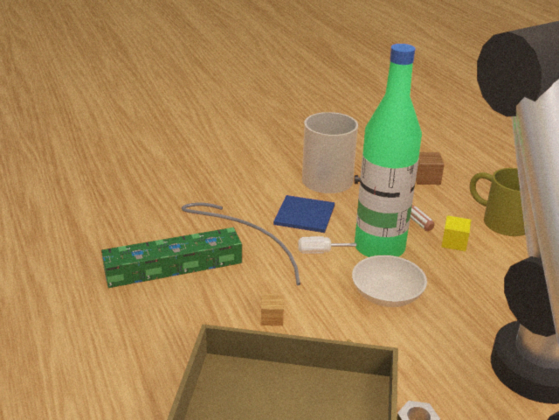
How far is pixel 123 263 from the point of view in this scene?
940 mm

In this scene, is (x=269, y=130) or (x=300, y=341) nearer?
(x=300, y=341)

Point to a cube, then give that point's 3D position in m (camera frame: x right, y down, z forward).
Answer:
(430, 169), at (0.251, -0.068, 1.184)

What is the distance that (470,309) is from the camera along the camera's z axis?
3.054 feet

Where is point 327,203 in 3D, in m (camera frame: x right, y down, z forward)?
(0.077, -0.010, 1.132)

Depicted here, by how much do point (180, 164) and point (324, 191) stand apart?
26.2cm

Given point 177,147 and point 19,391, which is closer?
point 19,391

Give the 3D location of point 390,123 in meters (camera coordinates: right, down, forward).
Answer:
(0.143, -0.111, 0.915)

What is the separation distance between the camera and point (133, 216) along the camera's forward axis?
3.610ft

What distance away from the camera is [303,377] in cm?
81.8

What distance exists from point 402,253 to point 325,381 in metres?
0.282

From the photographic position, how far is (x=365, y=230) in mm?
1005

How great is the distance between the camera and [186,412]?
0.770 metres

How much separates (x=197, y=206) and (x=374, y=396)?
1.511ft

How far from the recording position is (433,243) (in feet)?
3.462

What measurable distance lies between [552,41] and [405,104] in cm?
25.4

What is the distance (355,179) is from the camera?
118.8cm

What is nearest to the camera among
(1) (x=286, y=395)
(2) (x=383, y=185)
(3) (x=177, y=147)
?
(1) (x=286, y=395)
